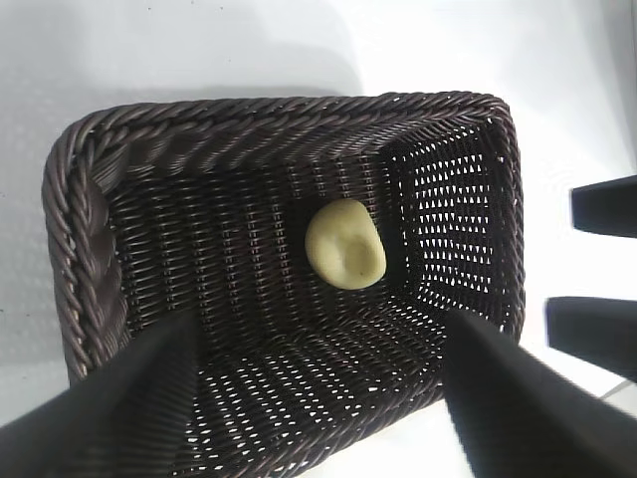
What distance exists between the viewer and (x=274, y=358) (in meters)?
0.33

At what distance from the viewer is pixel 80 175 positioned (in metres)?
0.20

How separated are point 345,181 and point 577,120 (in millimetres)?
319

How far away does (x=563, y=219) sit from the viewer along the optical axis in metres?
0.55

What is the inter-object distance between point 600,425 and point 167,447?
0.07m

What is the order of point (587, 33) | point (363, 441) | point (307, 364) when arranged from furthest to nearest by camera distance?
point (587, 33) > point (363, 441) > point (307, 364)

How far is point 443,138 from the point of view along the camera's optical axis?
352 mm

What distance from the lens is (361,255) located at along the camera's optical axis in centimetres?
34.1

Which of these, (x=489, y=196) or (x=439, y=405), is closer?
(x=489, y=196)

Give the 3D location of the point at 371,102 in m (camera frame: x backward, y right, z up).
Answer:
(-0.267, 0.024, 0.064)

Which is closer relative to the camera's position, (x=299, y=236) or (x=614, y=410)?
(x=614, y=410)

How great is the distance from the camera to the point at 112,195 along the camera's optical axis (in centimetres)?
29.2

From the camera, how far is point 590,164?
0.57m

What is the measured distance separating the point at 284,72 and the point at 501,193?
0.17m

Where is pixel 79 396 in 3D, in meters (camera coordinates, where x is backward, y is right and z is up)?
(-0.075, -0.036, -0.025)

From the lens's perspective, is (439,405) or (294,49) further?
(439,405)

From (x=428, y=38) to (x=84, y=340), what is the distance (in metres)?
0.35

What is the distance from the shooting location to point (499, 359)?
0.10 meters

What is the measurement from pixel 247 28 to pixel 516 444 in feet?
1.04

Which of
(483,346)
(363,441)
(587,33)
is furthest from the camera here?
(587,33)

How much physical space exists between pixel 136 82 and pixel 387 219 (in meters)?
0.20

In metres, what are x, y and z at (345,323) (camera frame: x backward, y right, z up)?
(-0.368, 0.015, -0.070)

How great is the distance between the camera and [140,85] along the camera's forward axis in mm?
310
